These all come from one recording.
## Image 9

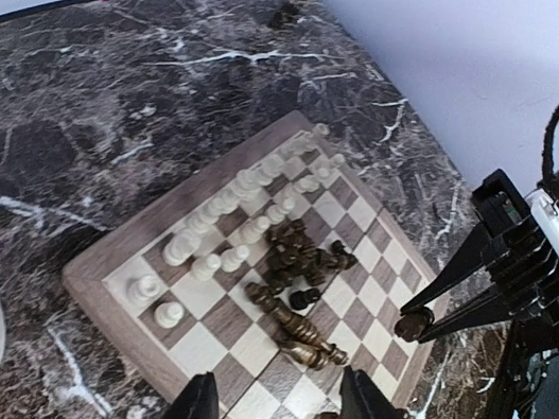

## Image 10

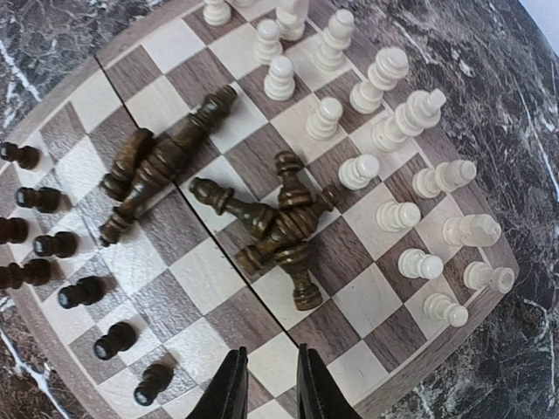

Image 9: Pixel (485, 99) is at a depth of 573mm.
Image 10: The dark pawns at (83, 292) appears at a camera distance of 130mm.
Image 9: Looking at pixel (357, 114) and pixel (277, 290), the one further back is pixel (357, 114).
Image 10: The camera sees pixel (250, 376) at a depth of 143mm.
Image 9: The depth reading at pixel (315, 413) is 251mm.
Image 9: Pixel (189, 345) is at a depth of 227mm.
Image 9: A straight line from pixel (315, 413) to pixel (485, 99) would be 593mm long.
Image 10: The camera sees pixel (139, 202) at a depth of 136mm.
